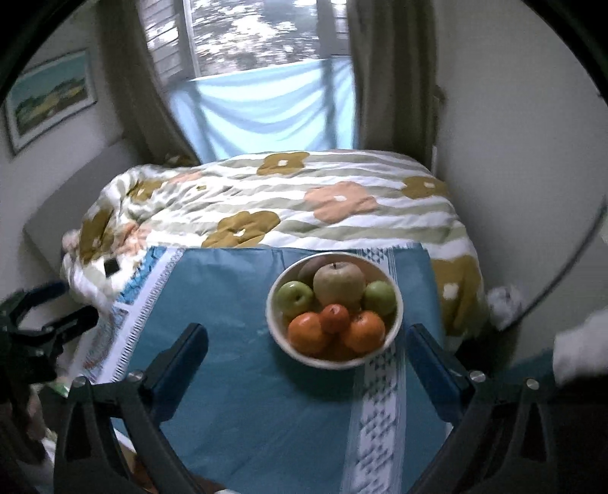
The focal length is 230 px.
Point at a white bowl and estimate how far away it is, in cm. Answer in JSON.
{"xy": [372, 271], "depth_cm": 37.6}
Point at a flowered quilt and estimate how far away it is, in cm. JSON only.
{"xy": [332, 199], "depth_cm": 89.7}
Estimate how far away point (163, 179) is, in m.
1.20
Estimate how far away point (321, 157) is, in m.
1.15
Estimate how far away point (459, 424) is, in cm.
4.2
